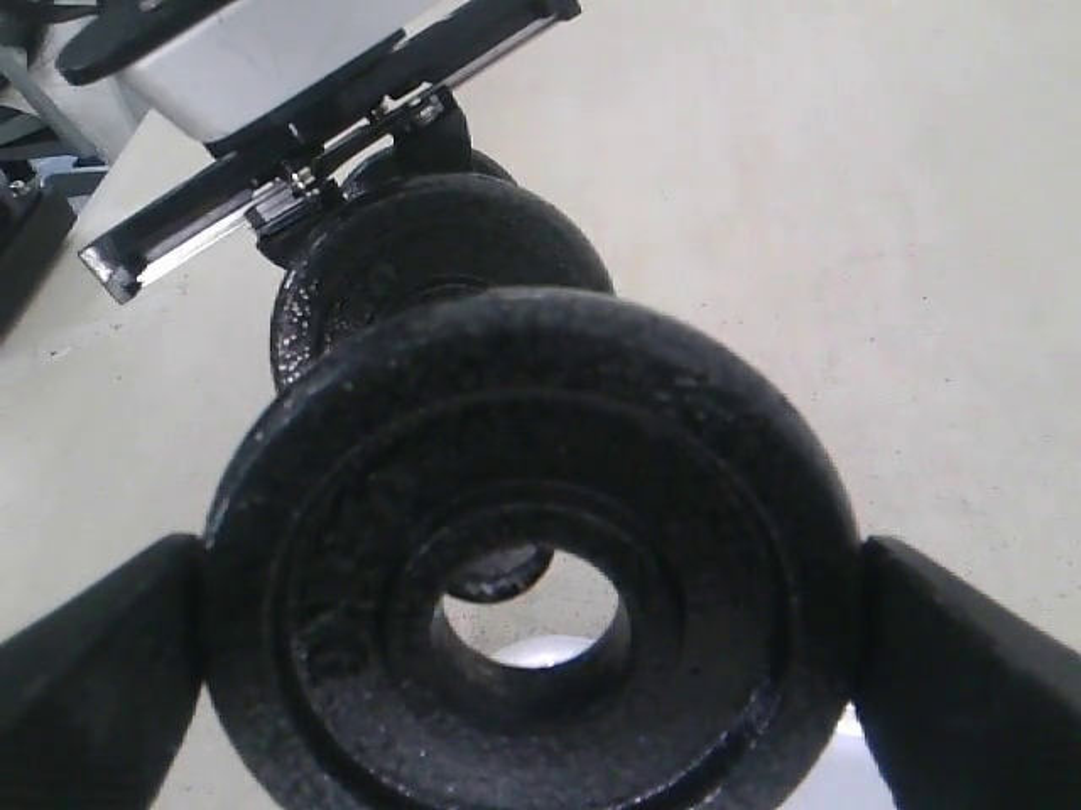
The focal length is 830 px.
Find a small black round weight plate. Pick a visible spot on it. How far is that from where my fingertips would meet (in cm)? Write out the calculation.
Where the fingertips would meet: at (535, 590), depth ≈ 12.0 cm
Small black round weight plate: at (576, 422), depth ≈ 9.0 cm
Forward = object depth − fingertip depth = 9.0 − 12.0 = -3.0 cm
Right of the fingertips ≈ 0.5 cm
Down from the fingertips ≈ -2.6 cm
Straight-line distance = √(forward² + right² + down²) = √((-3.0)² + 0.5² + (-2.6)²) = 4.0 cm
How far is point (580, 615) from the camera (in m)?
0.30
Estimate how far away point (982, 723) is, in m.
0.09
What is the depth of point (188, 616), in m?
0.11
